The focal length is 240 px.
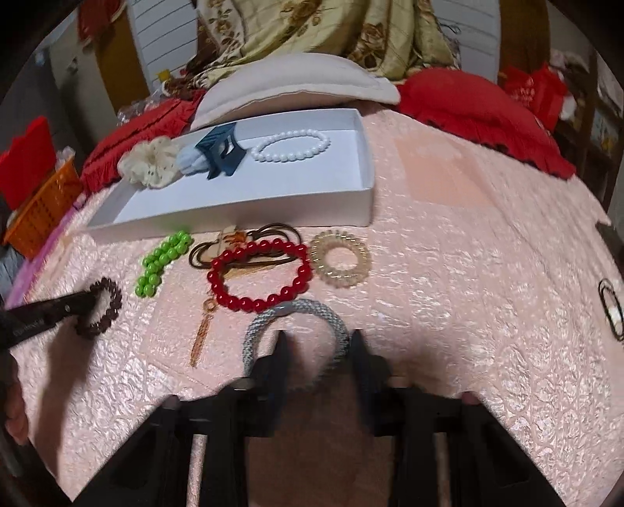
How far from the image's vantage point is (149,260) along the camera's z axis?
0.563 feet

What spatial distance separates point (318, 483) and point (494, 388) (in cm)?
10.6

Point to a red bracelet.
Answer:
[259, 273]

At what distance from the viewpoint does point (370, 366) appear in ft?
0.297

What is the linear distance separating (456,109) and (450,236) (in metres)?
0.290

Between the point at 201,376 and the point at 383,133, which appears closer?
the point at 201,376

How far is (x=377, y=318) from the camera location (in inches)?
5.21

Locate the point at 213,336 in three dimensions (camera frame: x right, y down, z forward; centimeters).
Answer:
(-6.2, 3.7, 13.7)

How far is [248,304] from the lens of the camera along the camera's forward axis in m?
0.142

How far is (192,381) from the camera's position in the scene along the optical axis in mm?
120

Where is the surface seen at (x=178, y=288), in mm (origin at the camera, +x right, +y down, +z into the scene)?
(-103, 9, 161)

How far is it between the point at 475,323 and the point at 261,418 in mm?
128

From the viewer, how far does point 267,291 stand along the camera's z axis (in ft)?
0.497

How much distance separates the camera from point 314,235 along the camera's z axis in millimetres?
174

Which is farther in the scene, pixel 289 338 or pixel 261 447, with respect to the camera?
pixel 289 338

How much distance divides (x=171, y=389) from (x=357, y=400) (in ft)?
0.363

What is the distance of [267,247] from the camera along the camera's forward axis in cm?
16.4

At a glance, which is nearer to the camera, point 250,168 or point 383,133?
point 250,168
